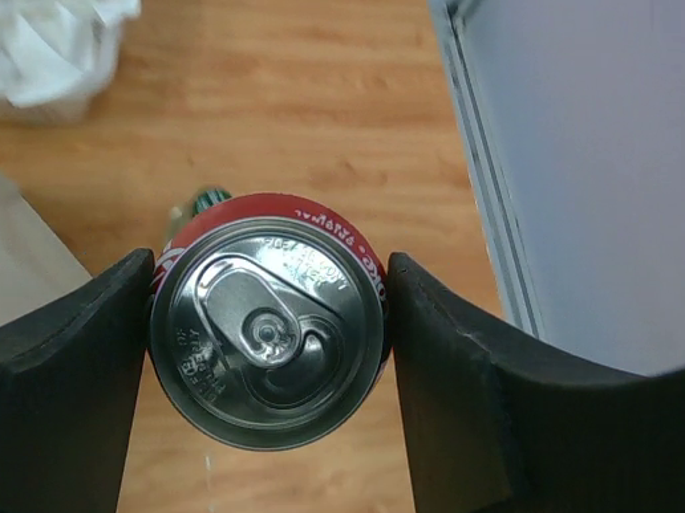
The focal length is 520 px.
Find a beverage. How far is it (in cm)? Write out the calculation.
Pixel: (267, 334)
Edges: (268, 194), (268, 448)
Span in the image = 448 - 194 = 254 px
Physical span: about 5.9 cm
Depth = focal length * physical span / span in the image = 520 * 5.9 / 254 = 12.1 cm
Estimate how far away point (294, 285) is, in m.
0.117
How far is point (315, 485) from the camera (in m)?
0.409
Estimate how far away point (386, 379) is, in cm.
45.5
